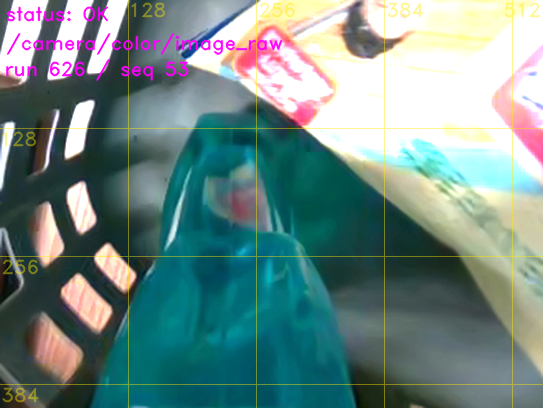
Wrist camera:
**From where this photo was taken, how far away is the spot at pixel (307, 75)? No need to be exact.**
148 mm.

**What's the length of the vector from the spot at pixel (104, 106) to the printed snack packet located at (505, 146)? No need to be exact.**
122 mm.

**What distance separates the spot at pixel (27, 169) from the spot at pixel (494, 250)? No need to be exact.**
132 mm.

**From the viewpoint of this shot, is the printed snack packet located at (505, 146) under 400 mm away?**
Yes.

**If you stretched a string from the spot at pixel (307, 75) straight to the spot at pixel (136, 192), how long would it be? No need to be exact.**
86 mm.

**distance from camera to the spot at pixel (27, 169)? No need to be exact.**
145 mm.

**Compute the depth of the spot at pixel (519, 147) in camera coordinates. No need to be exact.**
148 mm.

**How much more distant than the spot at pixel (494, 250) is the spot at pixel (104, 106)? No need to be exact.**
23 mm.

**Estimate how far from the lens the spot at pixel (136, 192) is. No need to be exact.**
200 mm.

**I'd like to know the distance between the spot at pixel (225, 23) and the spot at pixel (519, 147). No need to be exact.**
88 mm.

